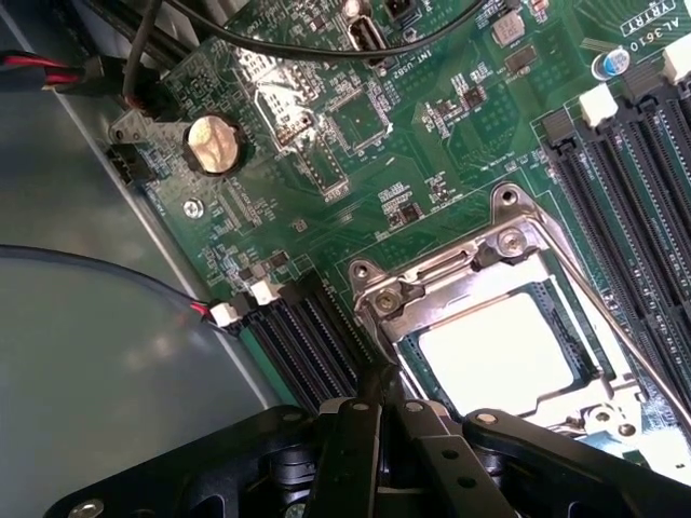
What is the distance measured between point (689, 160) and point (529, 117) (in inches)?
1.79

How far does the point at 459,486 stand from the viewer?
0.238 feet

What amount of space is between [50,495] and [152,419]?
0.035 meters

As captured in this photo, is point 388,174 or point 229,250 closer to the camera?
point 388,174

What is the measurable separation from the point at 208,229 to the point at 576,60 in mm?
138

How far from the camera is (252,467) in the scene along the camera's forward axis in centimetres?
9.2

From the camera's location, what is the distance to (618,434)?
0.152 metres

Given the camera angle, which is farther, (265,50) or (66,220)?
(66,220)

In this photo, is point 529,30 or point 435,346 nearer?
point 529,30

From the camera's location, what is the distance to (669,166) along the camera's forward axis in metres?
0.118

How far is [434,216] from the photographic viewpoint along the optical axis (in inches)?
5.74

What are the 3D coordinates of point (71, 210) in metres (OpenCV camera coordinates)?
(-0.093, -0.018, 0.143)

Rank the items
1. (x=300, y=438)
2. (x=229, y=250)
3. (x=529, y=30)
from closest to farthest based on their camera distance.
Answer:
(x=300, y=438) → (x=529, y=30) → (x=229, y=250)

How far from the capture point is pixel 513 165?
0.441ft

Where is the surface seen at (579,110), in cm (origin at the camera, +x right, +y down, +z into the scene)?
(6.9, -4.5, 12.4)

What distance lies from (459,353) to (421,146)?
0.240 feet

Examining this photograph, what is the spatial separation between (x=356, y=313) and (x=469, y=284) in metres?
0.043

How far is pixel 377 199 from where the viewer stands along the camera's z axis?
149 mm

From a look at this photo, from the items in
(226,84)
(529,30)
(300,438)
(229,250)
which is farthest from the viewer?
(229,250)

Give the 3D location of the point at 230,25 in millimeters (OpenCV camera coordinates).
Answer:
(-39, -81, 143)

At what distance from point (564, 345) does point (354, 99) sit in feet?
0.356

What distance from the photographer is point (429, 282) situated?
0.147 metres

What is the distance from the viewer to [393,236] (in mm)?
152
